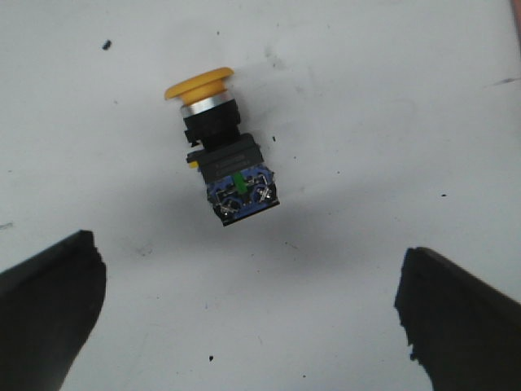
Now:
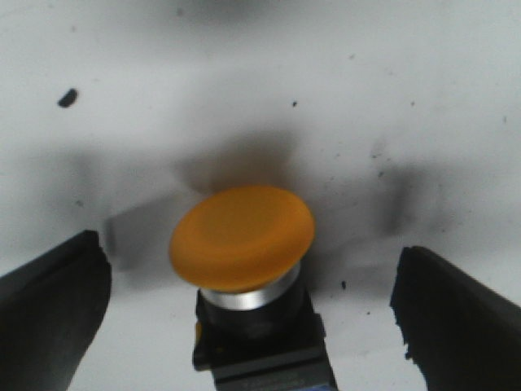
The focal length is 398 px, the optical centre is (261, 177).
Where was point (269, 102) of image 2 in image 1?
[205, 34]
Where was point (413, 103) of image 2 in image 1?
[278, 25]
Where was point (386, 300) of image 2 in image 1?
[302, 147]
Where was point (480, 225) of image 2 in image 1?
[339, 88]
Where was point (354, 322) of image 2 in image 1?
[287, 166]
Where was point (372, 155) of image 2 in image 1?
[266, 55]
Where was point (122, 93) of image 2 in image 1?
[133, 39]
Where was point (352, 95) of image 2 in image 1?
[246, 24]
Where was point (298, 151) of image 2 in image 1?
[226, 58]
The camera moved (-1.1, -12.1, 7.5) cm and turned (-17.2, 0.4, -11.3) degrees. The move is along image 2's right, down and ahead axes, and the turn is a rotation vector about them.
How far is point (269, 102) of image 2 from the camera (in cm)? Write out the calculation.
Match in image 1: (205, 34)
Lens distortion: small
With the camera's turn undone = (205, 34) rotated by (17.2, -0.4, 11.3) degrees = (239, -133)
Disparity in y = -133 - 102 = -235 px
Pixels from centre = -133 - 177 = -310 px
Depth = (focal length · move down - pixels from centre · move ahead) / disparity = (398 · (-12.1) - (-310) · 7.5) / (-235) = (-4815.8 - (-2325)) / (-235) = -2490.8 / (-235) = 10.6 cm
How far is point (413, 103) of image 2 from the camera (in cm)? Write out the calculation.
Match in image 1: (278, 25)
Lens distortion: small
With the camera's turn undone = (278, 25) rotated by (17.2, -0.4, 11.3) degrees = (326, -126)
Disparity in y = -126 - 103 = -229 px
Pixels from centre = -126 - 177 = -303 px
Depth = (focal length · move down - pixels from centre · move ahead) / disparity = (398 · (-12.1) - (-303) · 7.5) / (-229) = (-4815.8 - (-2272.5)) / (-229) = -2543.3 / (-229) = 11.1 cm
